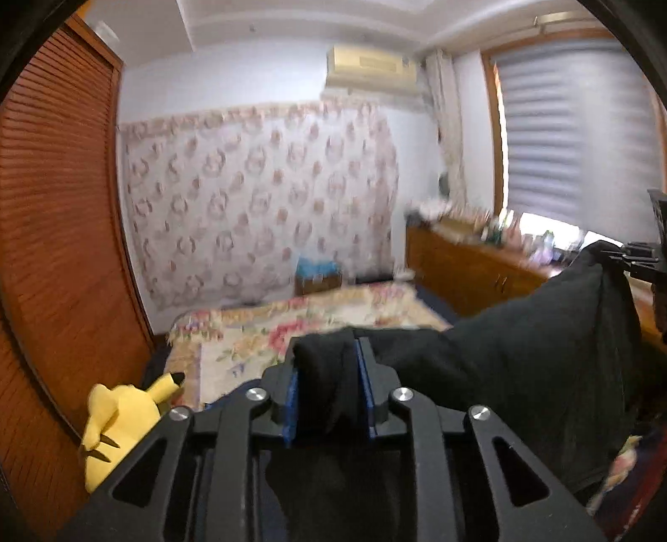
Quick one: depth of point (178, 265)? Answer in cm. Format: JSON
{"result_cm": 183}

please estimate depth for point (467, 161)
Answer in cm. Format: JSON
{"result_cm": 196}

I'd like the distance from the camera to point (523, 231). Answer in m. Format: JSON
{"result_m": 1.47}

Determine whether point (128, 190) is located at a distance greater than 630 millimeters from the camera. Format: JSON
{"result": true}

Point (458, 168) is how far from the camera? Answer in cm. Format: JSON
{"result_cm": 199}

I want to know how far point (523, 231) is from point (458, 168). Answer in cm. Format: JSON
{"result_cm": 85}

